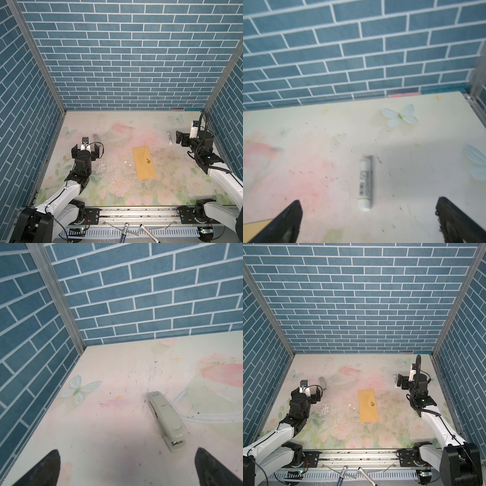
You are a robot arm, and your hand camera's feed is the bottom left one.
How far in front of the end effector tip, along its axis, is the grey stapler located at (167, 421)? 99 mm
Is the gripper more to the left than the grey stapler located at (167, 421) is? Yes
